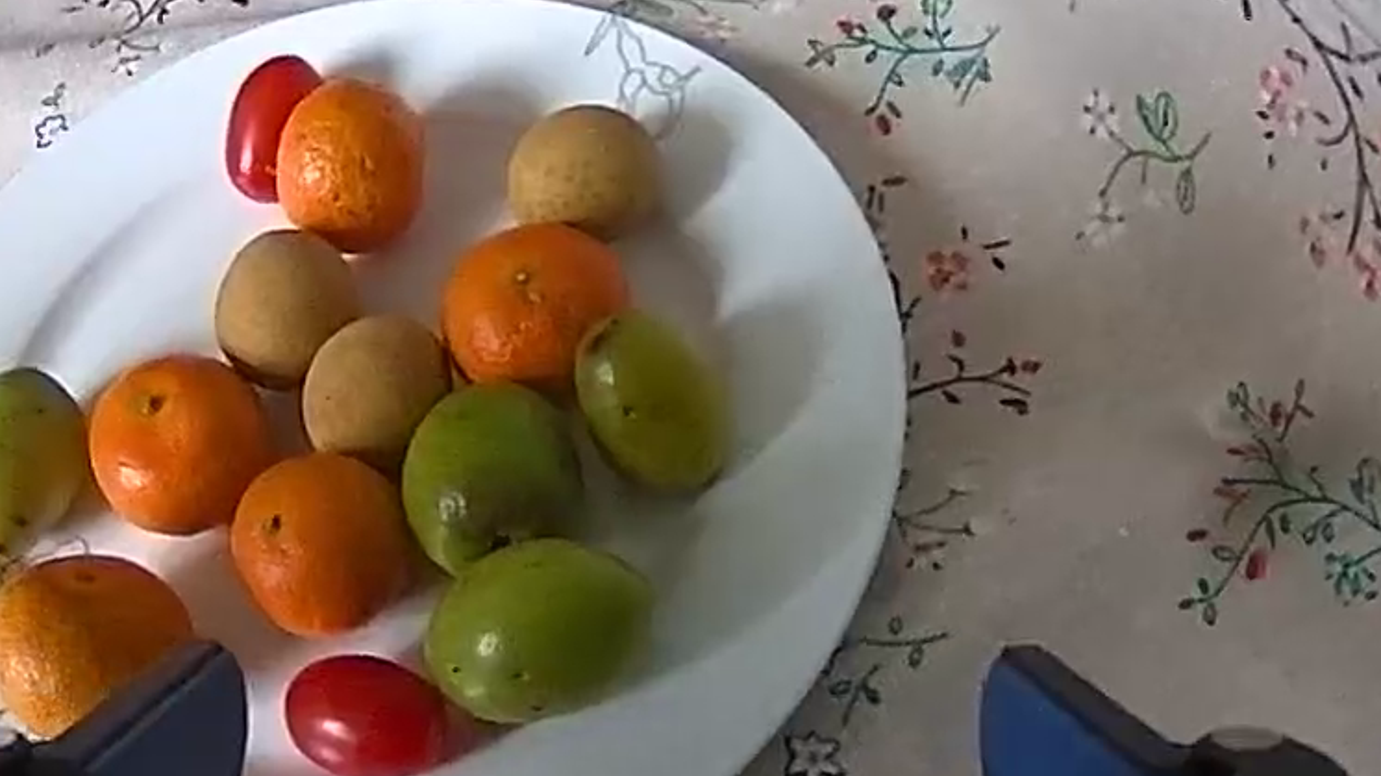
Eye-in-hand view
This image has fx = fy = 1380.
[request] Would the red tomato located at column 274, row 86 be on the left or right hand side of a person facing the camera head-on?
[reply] right
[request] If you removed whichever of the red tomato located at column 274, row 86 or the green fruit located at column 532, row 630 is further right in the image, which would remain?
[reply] the red tomato
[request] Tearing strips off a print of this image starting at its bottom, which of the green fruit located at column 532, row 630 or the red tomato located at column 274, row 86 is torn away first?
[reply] the green fruit
